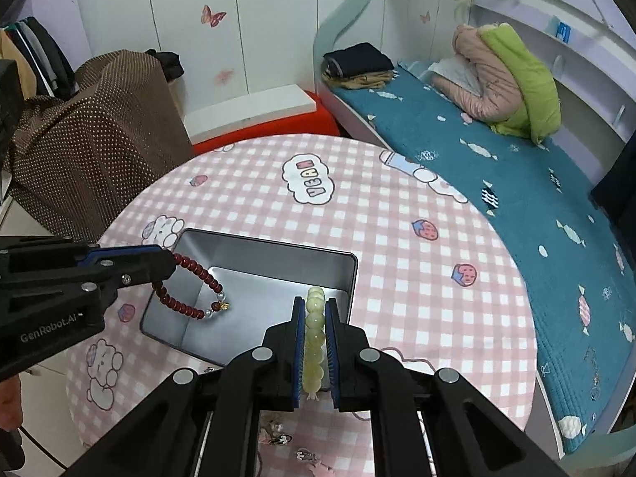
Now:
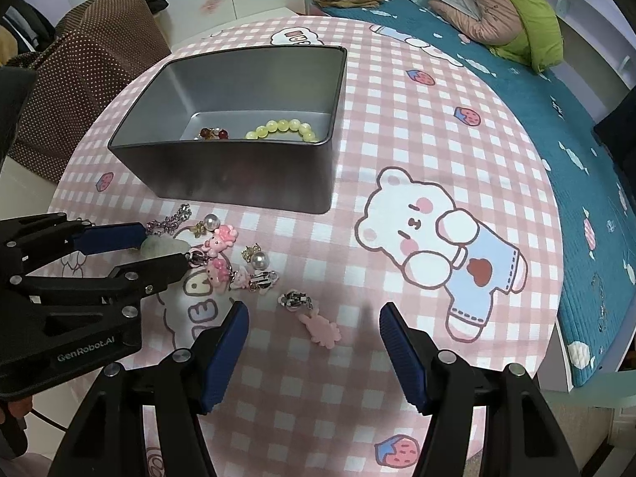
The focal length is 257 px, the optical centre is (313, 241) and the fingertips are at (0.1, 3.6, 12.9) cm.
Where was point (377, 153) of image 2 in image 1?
[376, 335]
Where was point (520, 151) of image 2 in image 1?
[509, 301]
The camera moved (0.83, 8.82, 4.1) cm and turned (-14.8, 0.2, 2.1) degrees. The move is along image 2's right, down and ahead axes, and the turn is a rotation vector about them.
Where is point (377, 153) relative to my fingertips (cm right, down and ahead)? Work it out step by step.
Match in image 1: (376, 335)
Lens distortion: too large to triangulate
Depth by eye ≈ 18.0 cm
Right of the camera ≈ 4.8 cm
Down from the camera ≈ -6.5 cm
From the fingertips = (right, down, depth) - fingertips = (4.8, -6.5, 18.0) - (0.1, 3.6, 12.9) = (4.7, -10.1, 5.1) cm
Between the fingers? no
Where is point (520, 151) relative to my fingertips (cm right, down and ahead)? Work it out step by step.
Match in image 1: (509, 301)
Lens distortion: too large to triangulate
Depth by eye ≈ 17.8 cm
Right of the camera ≈ 20.3 cm
Down from the camera ≈ -8.8 cm
From the fingertips = (right, down, depth) - fingertips = (20.3, -8.8, 17.8) - (0.1, 3.6, 12.9) = (20.2, -12.4, 4.9) cm
Between the fingers? no
